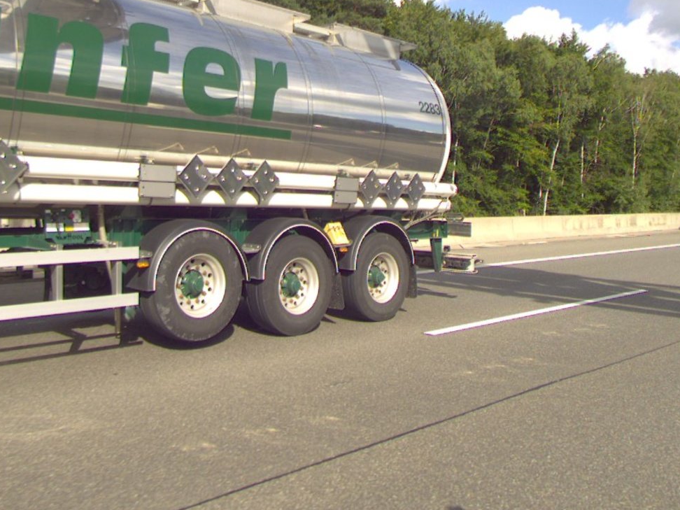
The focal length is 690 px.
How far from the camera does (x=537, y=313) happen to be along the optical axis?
30.4 ft

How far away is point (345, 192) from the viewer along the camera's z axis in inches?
331

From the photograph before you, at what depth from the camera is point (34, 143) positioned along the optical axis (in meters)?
5.48

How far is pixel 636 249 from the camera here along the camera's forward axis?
2082 cm

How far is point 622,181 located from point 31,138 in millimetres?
81218

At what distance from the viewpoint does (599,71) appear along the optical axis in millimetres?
71821

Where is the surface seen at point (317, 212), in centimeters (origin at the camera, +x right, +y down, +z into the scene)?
(-30, -51, 860)

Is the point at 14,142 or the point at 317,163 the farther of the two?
the point at 317,163

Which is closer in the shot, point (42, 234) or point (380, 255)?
point (42, 234)

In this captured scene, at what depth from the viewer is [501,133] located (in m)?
62.7

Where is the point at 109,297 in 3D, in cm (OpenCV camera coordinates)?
(-278, 50, 818)

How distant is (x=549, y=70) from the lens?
66.3 m

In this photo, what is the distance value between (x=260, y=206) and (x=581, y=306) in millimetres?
4910

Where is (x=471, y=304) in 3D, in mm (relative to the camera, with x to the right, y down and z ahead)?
(1772, 640, 9907)

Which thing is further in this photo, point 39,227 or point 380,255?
point 380,255

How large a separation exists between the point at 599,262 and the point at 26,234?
13.1m

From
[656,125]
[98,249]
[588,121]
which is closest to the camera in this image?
[98,249]

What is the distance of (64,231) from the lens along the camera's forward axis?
7.40 m

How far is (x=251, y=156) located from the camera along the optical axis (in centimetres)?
714

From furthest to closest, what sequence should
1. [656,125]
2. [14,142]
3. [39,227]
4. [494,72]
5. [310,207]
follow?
[656,125] → [494,72] → [310,207] → [39,227] → [14,142]

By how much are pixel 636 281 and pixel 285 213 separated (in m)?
7.60

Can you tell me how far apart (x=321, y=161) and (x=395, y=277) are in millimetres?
1814

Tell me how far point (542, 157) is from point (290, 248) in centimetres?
5861
